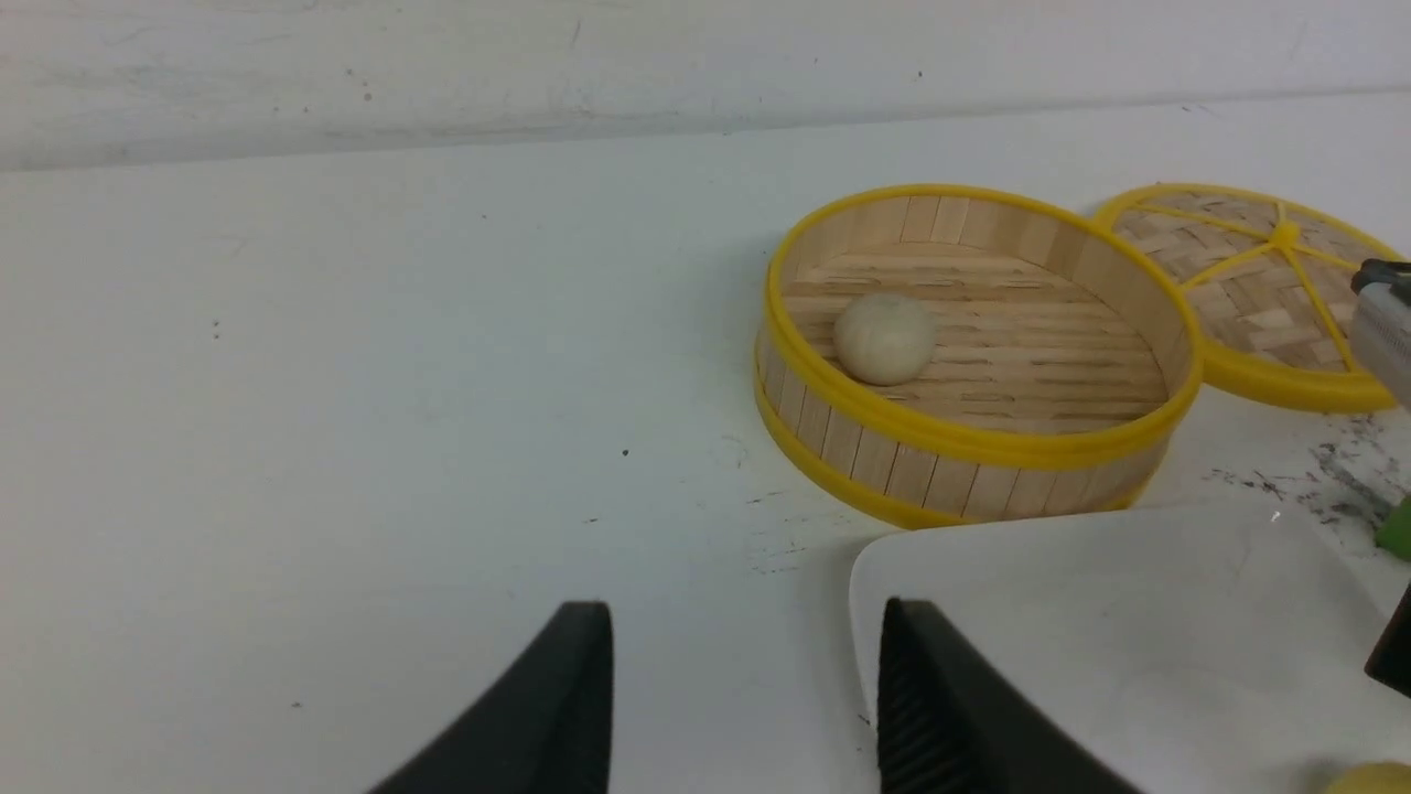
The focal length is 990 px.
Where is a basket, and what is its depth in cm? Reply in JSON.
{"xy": [949, 473], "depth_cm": 45.6}
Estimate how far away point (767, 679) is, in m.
0.420
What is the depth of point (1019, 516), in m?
0.471
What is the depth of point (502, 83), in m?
0.714
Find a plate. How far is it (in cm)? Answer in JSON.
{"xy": [1102, 597], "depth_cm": 45.6}
